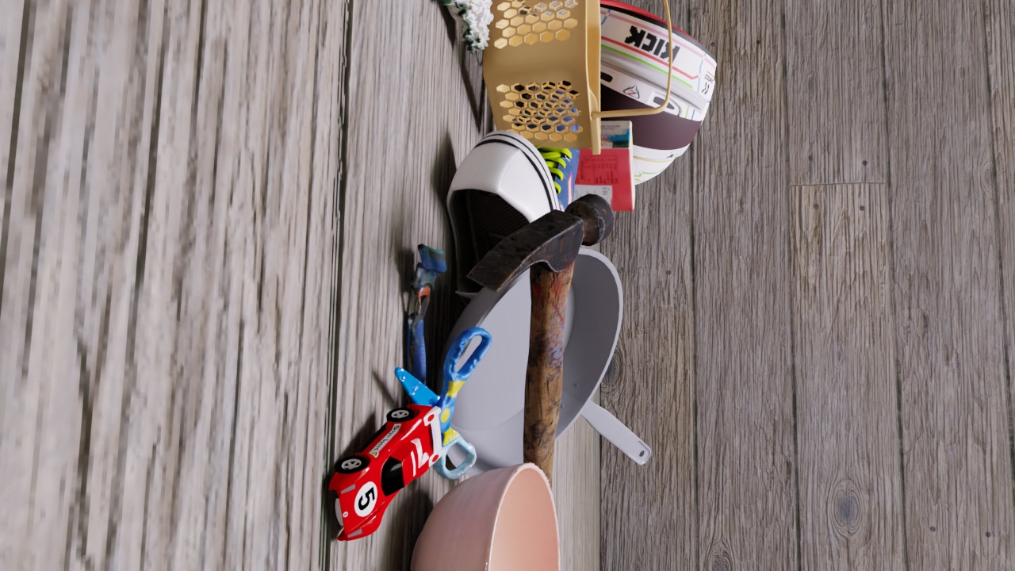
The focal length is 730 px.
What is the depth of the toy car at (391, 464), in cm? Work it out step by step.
Endpoints: (438, 406), (337, 521)
Physical span: about 8.4 cm
Span in the image = sqrt((438 - 337)^2 + (521 - 406)^2) = 153 px
Distance = focal length * physical span / span in the image = 730 * 8.4 / 153 = 40.1 cm
